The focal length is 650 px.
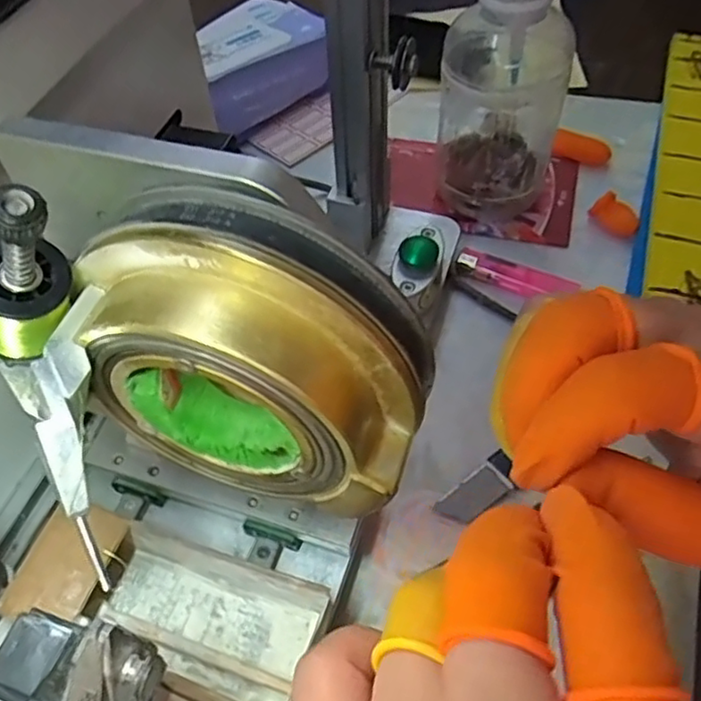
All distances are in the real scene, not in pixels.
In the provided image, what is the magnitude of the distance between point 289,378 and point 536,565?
2.96 inches

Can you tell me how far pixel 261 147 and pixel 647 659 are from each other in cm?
48.2

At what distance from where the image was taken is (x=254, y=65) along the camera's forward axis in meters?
0.49

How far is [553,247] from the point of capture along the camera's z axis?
43.8 cm

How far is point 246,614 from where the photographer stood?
28.7cm

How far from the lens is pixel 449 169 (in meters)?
0.44

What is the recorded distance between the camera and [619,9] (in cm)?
65.4

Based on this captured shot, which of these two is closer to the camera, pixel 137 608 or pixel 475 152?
pixel 137 608

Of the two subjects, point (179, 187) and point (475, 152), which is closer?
point (179, 187)

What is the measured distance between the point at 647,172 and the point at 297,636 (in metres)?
0.39

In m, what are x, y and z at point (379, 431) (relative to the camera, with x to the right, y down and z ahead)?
(0.009, 0.025, 0.205)

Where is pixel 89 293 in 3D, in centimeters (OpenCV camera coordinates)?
(-8.1, -1.8, 19.8)

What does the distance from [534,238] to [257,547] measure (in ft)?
0.91

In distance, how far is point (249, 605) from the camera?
290mm

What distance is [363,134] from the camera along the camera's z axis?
1.179ft

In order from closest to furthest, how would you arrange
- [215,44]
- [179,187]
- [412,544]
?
[179,187]
[412,544]
[215,44]

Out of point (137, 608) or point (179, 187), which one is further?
point (137, 608)

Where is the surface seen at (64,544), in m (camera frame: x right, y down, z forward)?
(-0.120, 0.081, 0.270)

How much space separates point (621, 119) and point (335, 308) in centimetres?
43.1

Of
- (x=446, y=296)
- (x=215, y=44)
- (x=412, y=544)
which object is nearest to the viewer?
(x=412, y=544)

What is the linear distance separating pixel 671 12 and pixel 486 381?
51.0 centimetres

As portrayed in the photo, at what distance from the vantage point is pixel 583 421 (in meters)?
0.15

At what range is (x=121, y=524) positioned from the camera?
278 mm
